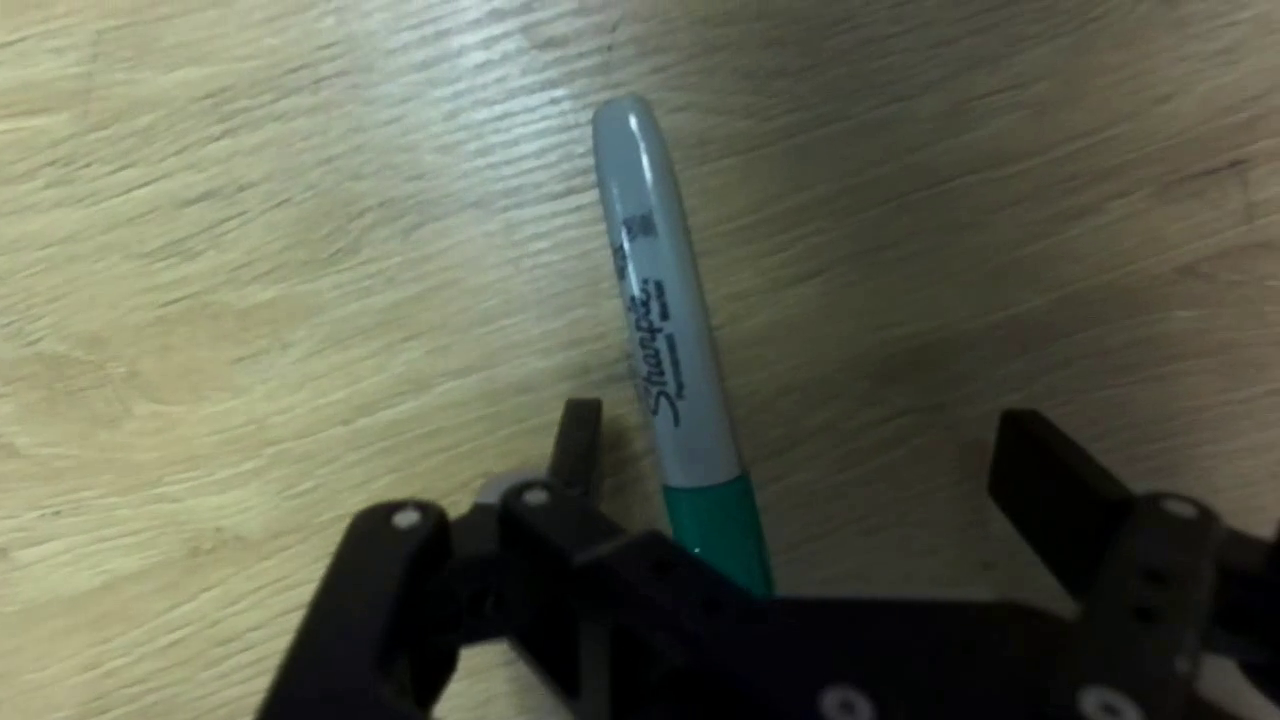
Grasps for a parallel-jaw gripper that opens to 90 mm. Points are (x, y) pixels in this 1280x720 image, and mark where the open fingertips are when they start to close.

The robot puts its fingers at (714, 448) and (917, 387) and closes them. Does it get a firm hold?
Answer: No

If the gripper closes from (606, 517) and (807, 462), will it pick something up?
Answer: Yes

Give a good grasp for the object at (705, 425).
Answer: [[589, 373], [757, 330]]

